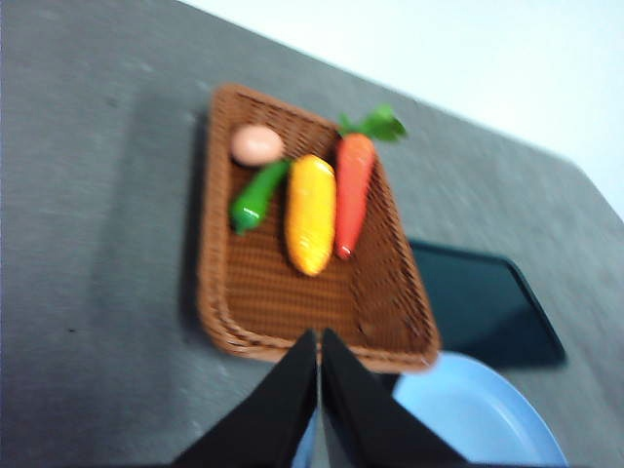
- Is the carrot at column 356, row 155 right of the gripper or left of it?
- Right.
- Gripper aimed at the green pepper, within 5cm?
- No.
- The carrot at column 356, row 155: how far in front of the fingers, along the direction the hand points? Use centimeters.
- 36.4cm.
- In gripper-forward terms, how far away is the green pepper from the tips? Use centimeters.
- 26.0cm.
- find the forward offset of the corn from the fingertips along the approach axis
Use centimeters.
- 27.5cm.
- Left or right: where is the brown wicker basket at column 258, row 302 relative to the jaws?
- Left.
